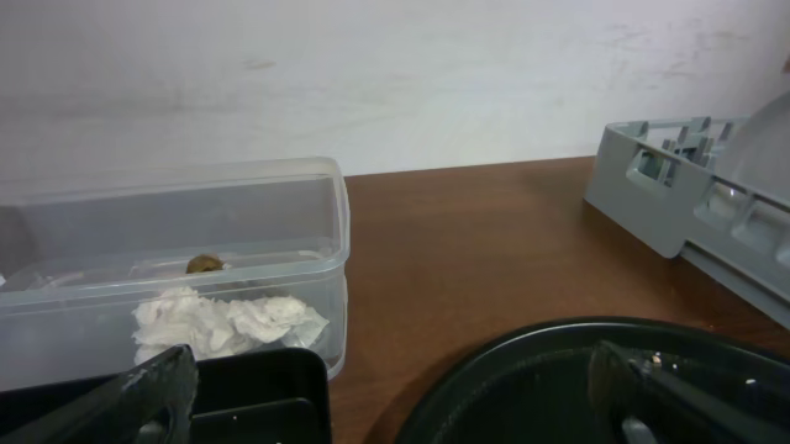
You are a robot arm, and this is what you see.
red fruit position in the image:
Not in this picture
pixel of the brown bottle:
Brown bottle not found
